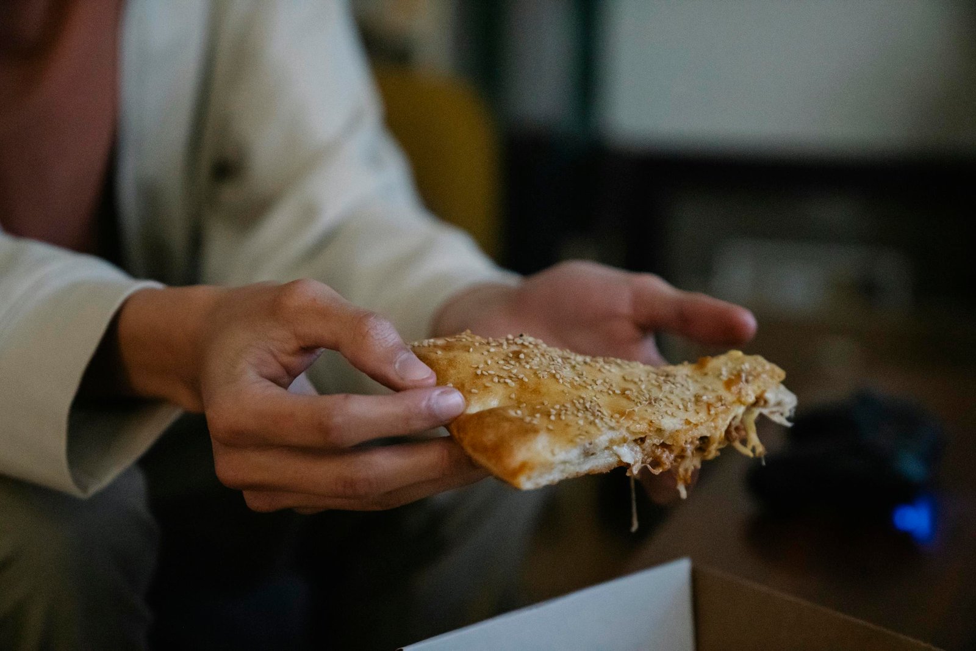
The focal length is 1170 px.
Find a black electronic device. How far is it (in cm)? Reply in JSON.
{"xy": [858, 463], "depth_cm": 59.5}
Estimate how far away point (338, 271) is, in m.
0.688
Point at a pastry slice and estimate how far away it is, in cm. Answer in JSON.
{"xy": [600, 408], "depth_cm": 45.0}
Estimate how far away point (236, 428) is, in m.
0.422
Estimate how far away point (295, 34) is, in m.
0.719
